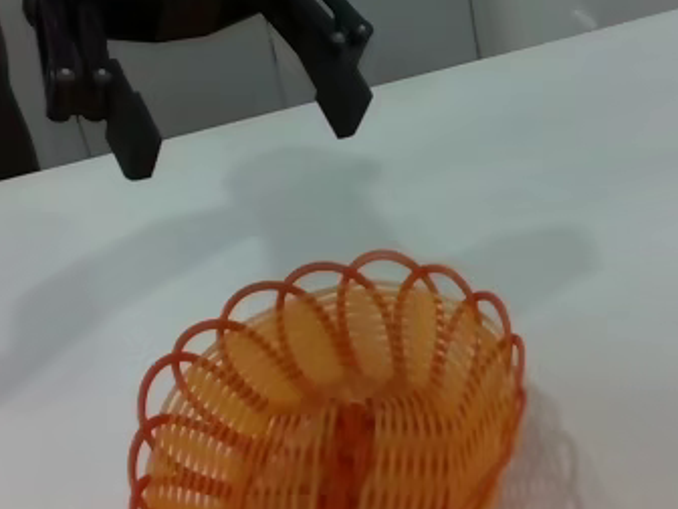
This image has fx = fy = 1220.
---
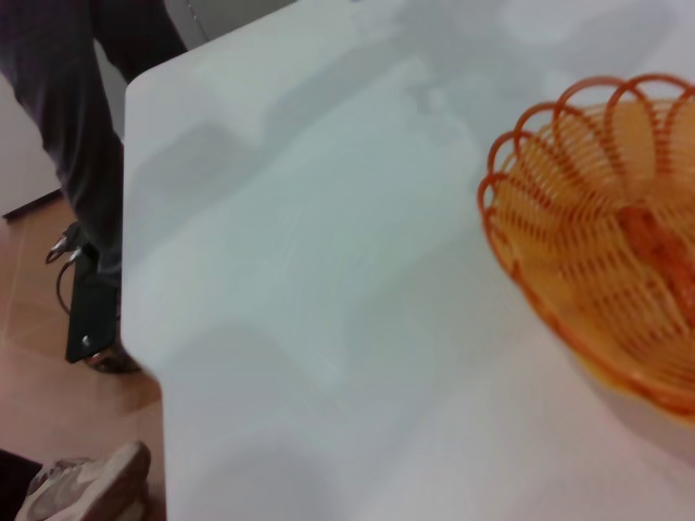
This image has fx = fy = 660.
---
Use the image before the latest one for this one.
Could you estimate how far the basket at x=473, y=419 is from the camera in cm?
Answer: Maybe 45.2 cm.
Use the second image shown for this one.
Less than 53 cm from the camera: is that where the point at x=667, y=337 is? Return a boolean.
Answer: true
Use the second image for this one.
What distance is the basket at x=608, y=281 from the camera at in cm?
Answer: 28.5 cm or so.
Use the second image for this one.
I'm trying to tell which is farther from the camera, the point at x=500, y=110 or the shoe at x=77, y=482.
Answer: The farther one is the shoe at x=77, y=482.
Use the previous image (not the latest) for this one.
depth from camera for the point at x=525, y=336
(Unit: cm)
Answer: I'd say 53.6 cm.
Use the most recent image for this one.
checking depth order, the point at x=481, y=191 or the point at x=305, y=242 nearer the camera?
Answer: The point at x=481, y=191 is nearer the lens.
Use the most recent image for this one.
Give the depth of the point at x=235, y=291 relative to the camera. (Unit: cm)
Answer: I'd estimate 39.5 cm.
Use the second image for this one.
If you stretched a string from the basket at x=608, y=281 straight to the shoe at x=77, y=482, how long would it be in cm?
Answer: My estimate is 102.6 cm.
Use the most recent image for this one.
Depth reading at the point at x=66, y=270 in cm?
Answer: I'd estimate 182.3 cm.
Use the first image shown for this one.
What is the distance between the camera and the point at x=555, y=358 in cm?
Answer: I'd estimate 51.9 cm.
